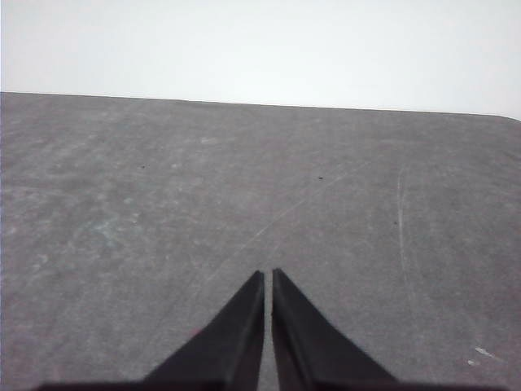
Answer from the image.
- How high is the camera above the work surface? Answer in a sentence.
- The camera is 21.6 cm above the work surface.
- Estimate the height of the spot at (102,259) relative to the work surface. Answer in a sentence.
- Measured up from the work surface, the spot at (102,259) is at 0.0 cm.
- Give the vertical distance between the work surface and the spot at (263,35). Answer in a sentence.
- Measured up from the work surface, the spot at (263,35) is at 12.3 cm.
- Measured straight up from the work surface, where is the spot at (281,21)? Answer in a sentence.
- The spot at (281,21) is 14.6 cm above the work surface.
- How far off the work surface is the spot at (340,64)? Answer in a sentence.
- Measured up from the work surface, the spot at (340,64) is at 8.1 cm.
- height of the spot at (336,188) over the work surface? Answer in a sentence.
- Measured up from the work surface, the spot at (336,188) is at 0.0 cm.
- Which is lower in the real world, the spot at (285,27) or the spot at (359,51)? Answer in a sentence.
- The one that's lower is the spot at (359,51).
